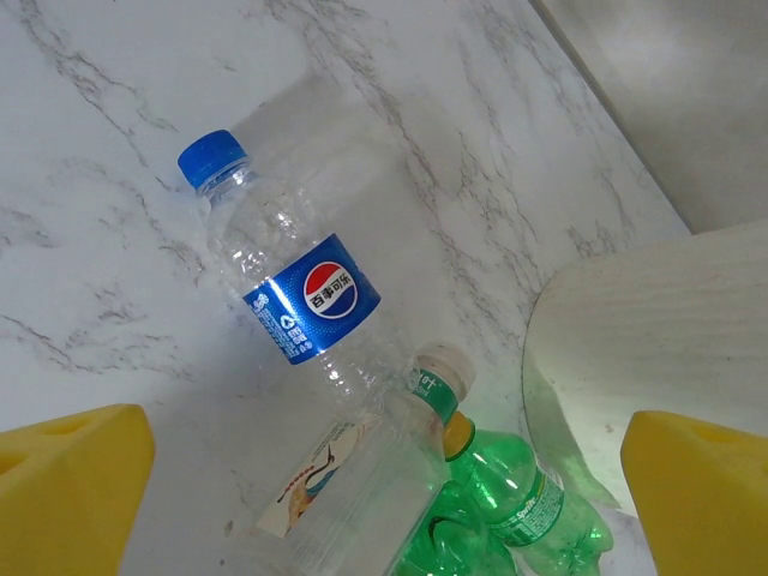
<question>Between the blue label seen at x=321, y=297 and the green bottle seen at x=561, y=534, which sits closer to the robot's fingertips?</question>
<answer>the blue label</answer>
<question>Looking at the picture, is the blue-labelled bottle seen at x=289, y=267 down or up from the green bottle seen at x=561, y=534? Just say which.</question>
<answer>up</answer>
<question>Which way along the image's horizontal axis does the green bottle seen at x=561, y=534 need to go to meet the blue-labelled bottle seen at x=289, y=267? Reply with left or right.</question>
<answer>left</answer>
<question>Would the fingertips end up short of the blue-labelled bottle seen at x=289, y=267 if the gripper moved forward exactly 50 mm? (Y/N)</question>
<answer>Y</answer>
